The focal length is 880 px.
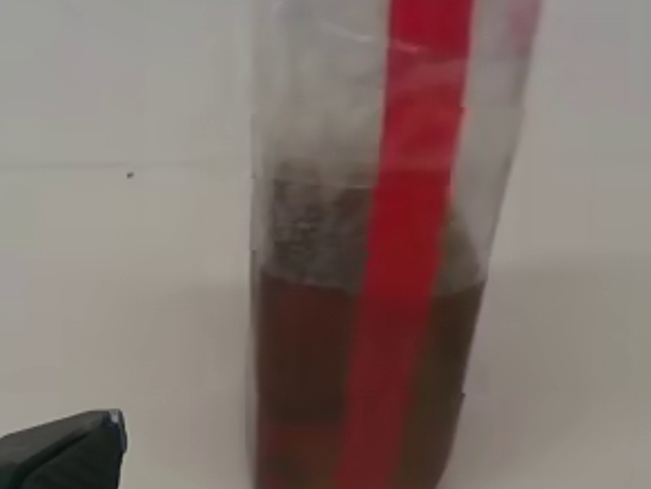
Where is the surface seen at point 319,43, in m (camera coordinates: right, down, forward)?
(-0.001, -0.029, 0.133)

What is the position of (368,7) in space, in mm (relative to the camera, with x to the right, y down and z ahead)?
(6, -33, 130)

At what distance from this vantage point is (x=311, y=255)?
147 mm

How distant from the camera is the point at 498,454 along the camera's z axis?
195 millimetres

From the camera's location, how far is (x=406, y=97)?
0.135 m

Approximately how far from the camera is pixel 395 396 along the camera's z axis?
16.1 cm

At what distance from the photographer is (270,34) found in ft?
0.449

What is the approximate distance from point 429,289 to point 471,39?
42 mm

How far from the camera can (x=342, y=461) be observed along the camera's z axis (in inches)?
6.60

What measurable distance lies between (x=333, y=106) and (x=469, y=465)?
9.4cm

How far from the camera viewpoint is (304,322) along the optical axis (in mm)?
153

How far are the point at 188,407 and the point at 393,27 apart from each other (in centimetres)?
10.9

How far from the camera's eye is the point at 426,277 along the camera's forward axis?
0.150 metres

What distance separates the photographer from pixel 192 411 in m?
0.203

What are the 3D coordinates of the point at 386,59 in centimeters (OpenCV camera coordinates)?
(0.9, -2.7, 13.3)
